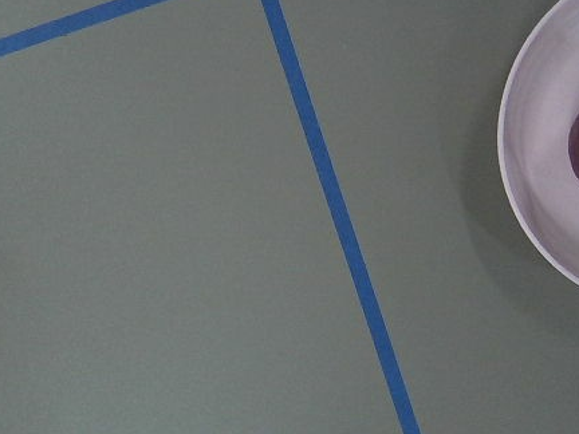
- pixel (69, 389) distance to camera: 0.397 m
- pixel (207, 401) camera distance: 0.394 m
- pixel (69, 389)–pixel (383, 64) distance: 0.278 m
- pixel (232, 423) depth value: 0.395 m
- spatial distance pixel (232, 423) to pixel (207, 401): 0.021 m
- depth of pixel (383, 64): 0.368 m
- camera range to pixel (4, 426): 0.401 m
